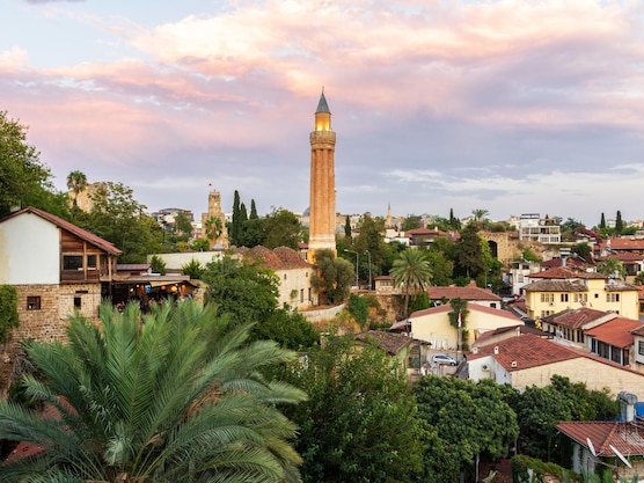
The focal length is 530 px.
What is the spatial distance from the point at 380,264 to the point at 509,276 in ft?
67.9

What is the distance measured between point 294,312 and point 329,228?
2869 centimetres

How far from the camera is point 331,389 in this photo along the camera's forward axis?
45.3 feet

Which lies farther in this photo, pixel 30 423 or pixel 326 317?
pixel 326 317

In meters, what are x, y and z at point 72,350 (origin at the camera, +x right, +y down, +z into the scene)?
(-4.68, 2.04, 10.10)

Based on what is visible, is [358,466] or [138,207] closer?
[358,466]

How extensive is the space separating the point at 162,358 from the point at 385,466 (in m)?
6.57

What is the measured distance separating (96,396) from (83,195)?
48185mm

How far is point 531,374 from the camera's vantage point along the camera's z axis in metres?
24.8

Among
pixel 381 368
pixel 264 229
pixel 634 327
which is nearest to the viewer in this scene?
pixel 381 368

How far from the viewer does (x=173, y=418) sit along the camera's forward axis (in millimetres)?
9085

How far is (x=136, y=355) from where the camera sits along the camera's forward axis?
896cm

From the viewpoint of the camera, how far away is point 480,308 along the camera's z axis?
44878 millimetres

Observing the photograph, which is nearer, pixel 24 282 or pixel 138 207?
pixel 24 282

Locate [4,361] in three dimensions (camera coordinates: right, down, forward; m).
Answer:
(-9.80, 3.72, 16.66)

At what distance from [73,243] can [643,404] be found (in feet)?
80.4

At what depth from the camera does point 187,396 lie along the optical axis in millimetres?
9197

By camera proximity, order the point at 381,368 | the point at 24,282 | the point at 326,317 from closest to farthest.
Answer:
the point at 381,368, the point at 24,282, the point at 326,317

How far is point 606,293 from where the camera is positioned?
4798 cm

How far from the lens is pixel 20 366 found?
55.9ft

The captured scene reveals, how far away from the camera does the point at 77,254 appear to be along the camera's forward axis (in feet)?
69.8

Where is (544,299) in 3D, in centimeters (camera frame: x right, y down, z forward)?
(2111, 548, 4977)

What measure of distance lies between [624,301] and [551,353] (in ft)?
92.3
